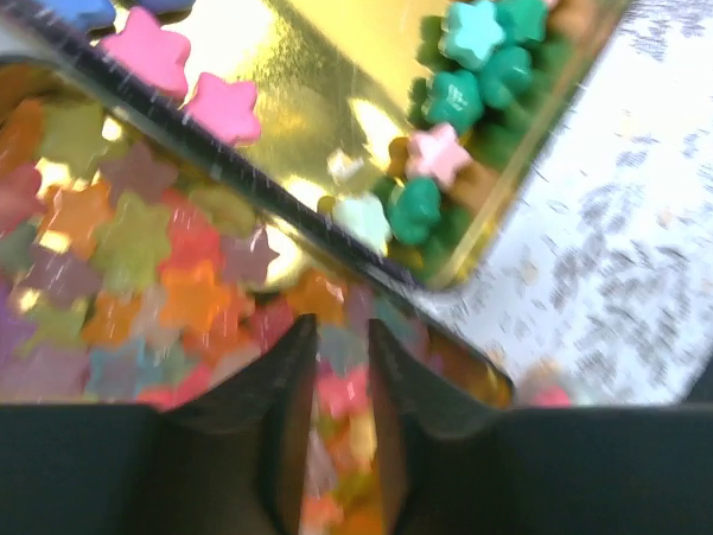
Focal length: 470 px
is the point at (5, 164) behind the point at (581, 119) depth-wise
(Y/N)
N.
distance from camera to the point at (522, 152)? Roughly is fine.
By my estimate, the point at (522, 152) is 6 in from the camera.
For the gold tin seen at (295, 65) and the point at (678, 371), which is farther from the camera?
Of the gold tin seen at (295, 65) and the point at (678, 371), the more remote from the camera is the point at (678, 371).
What's the camera depth reading for the point at (492, 223)? Roughly is fine.
The picture puts the point at (492, 223) at a depth of 6 in.
